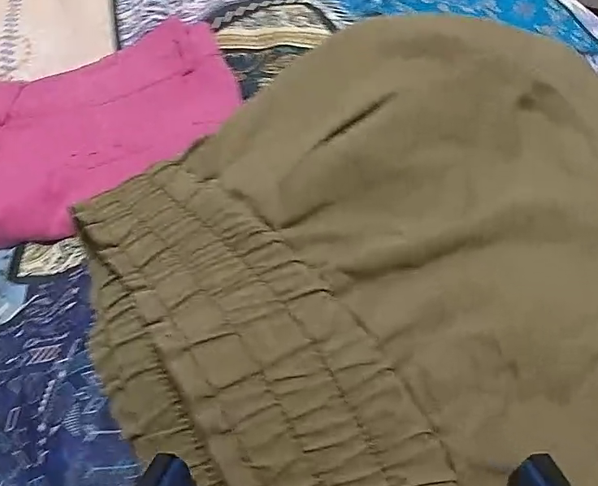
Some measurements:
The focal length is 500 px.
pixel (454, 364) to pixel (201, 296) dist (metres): 0.074
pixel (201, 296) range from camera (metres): 0.144
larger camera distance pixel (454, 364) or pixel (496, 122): pixel (496, 122)
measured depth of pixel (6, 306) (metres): 0.239
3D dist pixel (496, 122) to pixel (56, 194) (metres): 0.250
